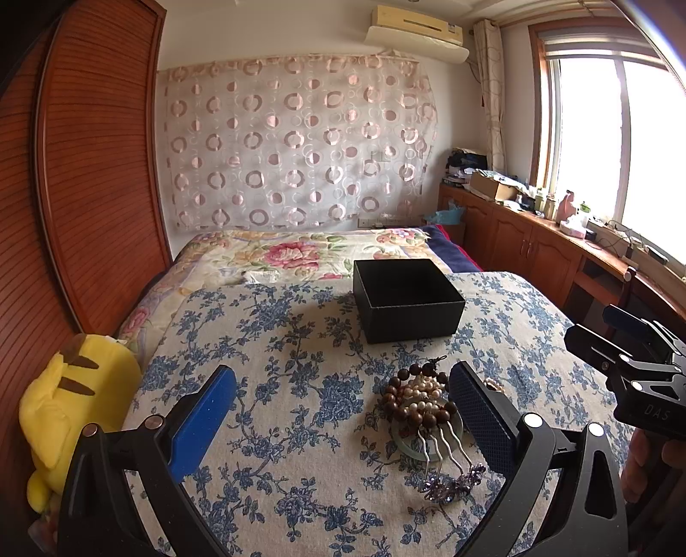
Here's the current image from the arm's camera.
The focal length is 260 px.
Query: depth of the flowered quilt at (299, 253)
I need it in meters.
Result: 1.271 m
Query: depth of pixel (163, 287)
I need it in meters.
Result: 0.822 m
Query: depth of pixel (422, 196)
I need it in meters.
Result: 2.200 m
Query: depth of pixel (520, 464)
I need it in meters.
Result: 0.044 m
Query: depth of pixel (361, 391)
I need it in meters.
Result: 0.268 m
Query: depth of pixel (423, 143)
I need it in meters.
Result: 1.940 m
